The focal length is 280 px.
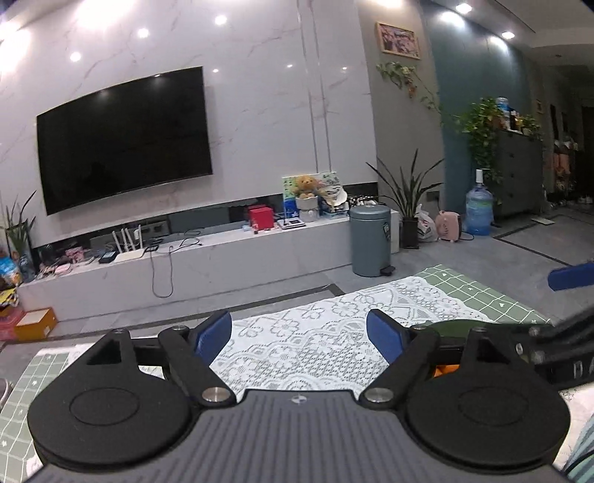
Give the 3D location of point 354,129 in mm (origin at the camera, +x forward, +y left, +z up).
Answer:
(1862, -406, 871)

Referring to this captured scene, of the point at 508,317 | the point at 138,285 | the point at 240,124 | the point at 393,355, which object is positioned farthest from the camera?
the point at 240,124

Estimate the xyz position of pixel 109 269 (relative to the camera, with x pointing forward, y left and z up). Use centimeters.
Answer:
(136.1, 112.0, -12.5)

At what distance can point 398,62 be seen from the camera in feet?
5.914

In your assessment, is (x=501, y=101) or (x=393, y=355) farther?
(x=501, y=101)

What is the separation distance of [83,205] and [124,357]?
6.399 ft

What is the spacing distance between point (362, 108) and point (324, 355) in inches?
74.46

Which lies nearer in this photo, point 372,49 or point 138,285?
point 138,285

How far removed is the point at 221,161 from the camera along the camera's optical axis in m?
1.653

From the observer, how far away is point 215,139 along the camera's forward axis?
160.0 centimetres

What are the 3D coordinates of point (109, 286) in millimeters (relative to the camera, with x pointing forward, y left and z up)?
(1381, 1147, -229)

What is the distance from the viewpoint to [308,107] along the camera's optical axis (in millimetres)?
1718

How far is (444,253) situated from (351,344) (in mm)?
1684

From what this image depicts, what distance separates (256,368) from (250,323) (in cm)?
14.3

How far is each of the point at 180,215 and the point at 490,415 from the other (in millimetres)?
1878

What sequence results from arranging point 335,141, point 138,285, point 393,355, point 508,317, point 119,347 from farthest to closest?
point 335,141 → point 138,285 → point 508,317 → point 393,355 → point 119,347

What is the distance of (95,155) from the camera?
1.292 m

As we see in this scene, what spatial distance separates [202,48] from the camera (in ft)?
4.516

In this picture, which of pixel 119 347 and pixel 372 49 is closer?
pixel 119 347

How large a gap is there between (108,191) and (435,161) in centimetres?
251.1

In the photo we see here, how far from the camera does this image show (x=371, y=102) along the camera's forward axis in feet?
6.031

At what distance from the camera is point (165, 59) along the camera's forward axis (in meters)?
1.321

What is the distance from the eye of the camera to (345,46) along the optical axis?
164.6 centimetres
